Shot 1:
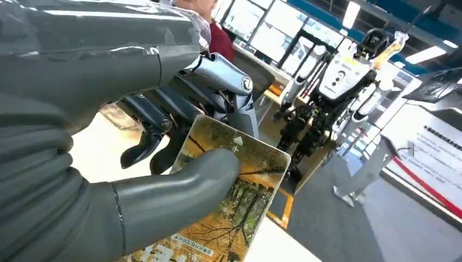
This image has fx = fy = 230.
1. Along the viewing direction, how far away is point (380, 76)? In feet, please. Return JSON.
{"value_ft": 5.6}
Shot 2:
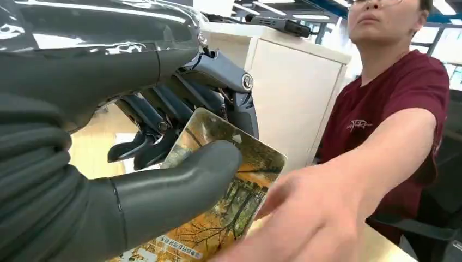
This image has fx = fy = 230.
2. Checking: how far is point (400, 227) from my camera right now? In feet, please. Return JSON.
{"value_ft": 1.5}
